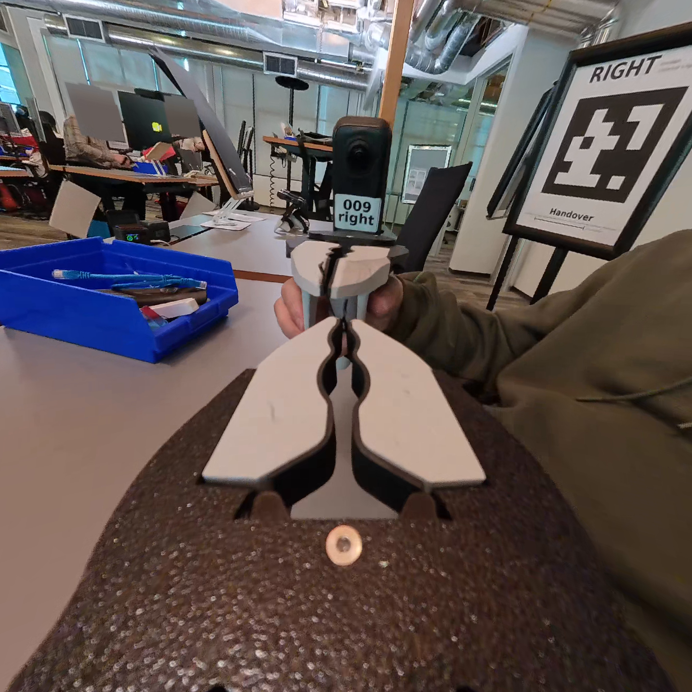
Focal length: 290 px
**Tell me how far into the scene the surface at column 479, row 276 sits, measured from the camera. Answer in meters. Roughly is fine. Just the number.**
4.2

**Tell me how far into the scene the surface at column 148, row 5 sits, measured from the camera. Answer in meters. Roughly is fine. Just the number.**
4.2

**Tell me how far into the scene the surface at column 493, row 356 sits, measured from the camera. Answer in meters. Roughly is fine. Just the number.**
0.4

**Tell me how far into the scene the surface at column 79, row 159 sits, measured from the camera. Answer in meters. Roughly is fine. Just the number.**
2.8

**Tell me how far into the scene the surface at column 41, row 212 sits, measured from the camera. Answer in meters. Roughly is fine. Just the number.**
4.0

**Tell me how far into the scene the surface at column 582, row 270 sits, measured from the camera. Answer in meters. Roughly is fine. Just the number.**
2.6

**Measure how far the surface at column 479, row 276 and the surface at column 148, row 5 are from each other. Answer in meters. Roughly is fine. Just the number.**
6.2

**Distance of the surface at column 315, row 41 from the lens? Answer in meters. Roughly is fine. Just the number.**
4.7

